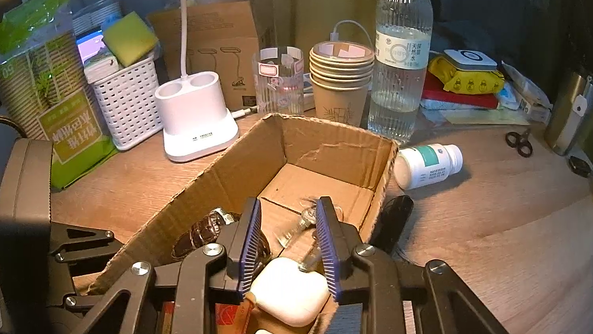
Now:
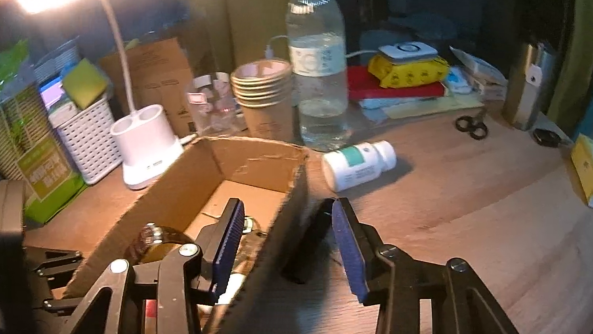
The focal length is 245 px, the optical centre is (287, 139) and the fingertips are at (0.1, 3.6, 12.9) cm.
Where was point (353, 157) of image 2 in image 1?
[429, 157]
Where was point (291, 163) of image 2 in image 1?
[373, 155]
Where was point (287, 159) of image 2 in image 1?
[370, 150]
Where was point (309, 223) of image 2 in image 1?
[383, 219]
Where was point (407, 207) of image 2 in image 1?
[467, 214]
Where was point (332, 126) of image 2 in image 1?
[400, 122]
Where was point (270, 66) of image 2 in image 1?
[347, 49]
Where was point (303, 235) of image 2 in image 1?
[380, 231]
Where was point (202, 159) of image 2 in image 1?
[270, 138]
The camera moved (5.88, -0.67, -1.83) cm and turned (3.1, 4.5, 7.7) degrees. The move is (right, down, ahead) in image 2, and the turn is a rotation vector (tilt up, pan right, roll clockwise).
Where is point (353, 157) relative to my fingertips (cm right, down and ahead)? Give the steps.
Same point in image 1: (429, 157)
Lens distortion: too large to triangulate
Depth by eye ≈ 24.3 cm
Right of the camera ≈ 6.7 cm
Down from the camera ≈ 1.8 cm
Offset = (right, down, depth) - fingertips = (6.7, 1.8, 24.3) - (0.1, 3.6, 12.9) = (6.6, -1.8, 11.4) cm
Would closing now pinch that exact spot? no
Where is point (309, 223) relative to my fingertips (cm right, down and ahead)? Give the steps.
Same point in image 1: (383, 219)
Lens distortion: too large to triangulate
Depth by eye ≈ 21.7 cm
Right of the camera ≈ 2.1 cm
Down from the camera ≈ 7.8 cm
Offset = (right, down, depth) - fingertips = (2.1, 7.8, 21.7) - (0.1, 3.6, 12.9) = (2.0, 4.2, 8.8) cm
Would closing now pinch that exact spot? no
